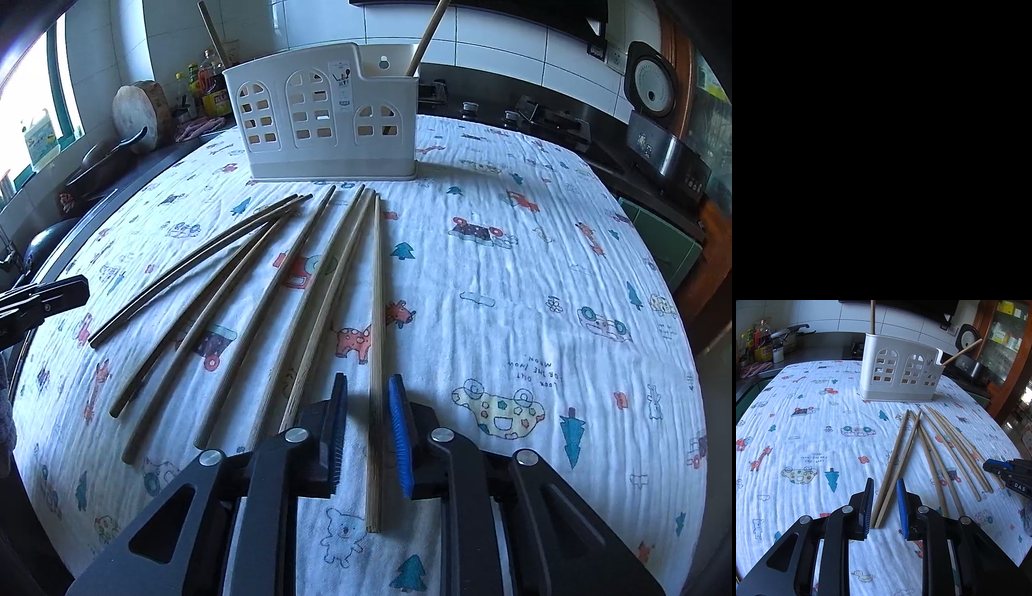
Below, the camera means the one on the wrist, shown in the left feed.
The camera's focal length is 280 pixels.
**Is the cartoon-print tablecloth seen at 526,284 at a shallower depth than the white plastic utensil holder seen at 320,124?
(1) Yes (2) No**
1

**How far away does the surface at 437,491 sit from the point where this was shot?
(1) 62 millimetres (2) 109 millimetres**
1

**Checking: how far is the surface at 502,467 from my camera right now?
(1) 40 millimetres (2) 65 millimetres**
2

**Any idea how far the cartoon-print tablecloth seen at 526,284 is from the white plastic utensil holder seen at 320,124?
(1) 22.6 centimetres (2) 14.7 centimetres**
1

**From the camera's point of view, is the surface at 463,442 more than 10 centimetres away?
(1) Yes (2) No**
2

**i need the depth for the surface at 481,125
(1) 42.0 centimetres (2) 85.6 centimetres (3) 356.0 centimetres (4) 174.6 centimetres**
1

